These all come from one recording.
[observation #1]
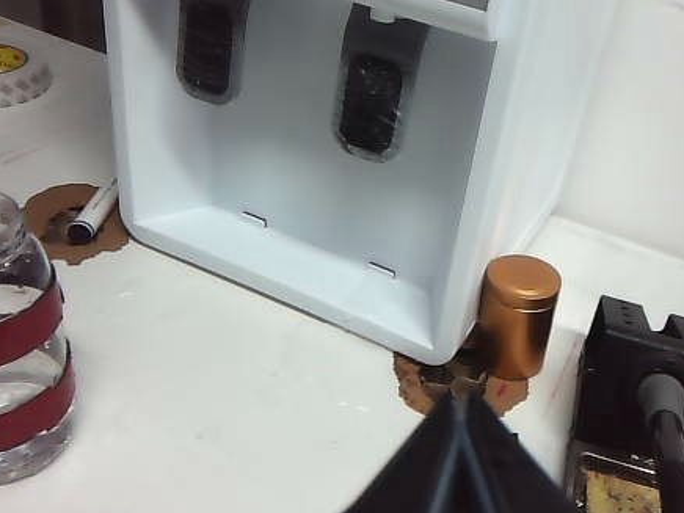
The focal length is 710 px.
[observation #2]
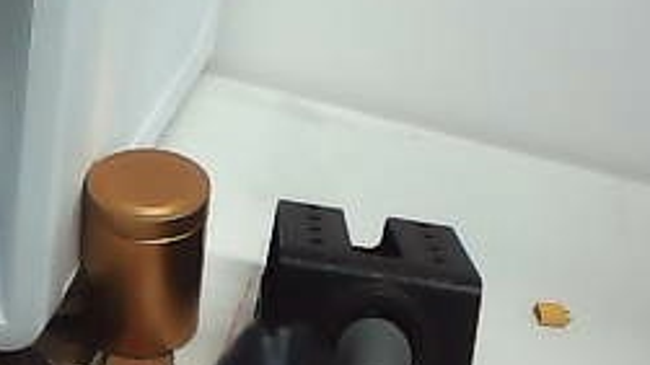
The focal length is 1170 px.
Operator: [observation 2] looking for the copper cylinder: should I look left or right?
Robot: Left.
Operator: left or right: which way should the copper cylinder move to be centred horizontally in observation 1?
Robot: Left.
